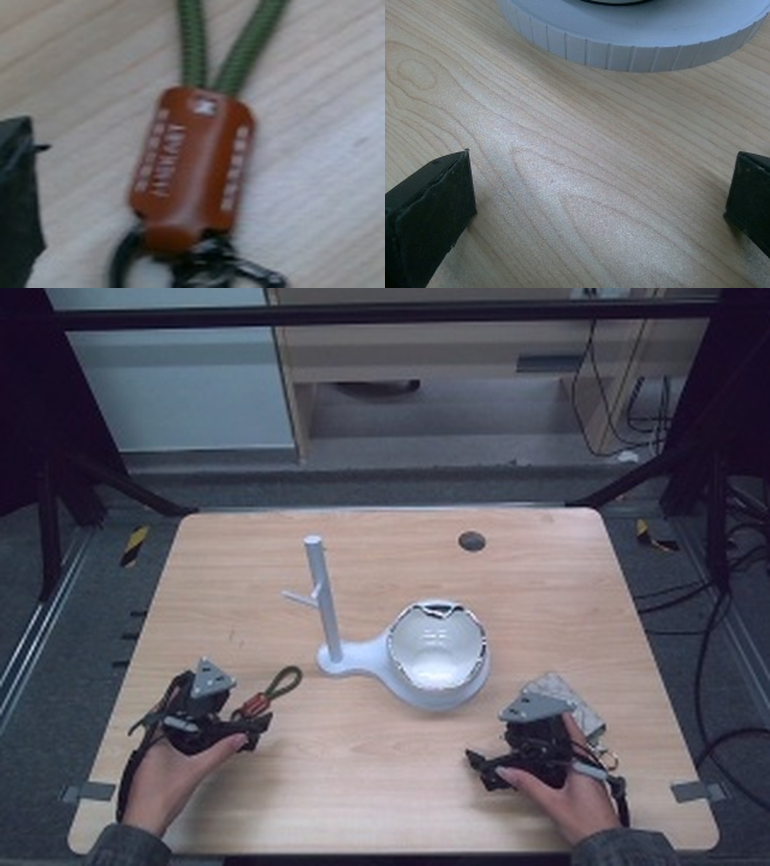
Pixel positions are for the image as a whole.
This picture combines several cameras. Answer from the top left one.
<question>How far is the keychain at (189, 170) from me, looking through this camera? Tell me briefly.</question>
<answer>About 13.4 cm from the camera.</answer>
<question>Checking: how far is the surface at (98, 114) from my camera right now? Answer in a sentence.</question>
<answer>It's 15.4 cm away.</answer>
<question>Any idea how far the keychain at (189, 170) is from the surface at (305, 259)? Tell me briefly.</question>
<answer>3.4 cm</answer>
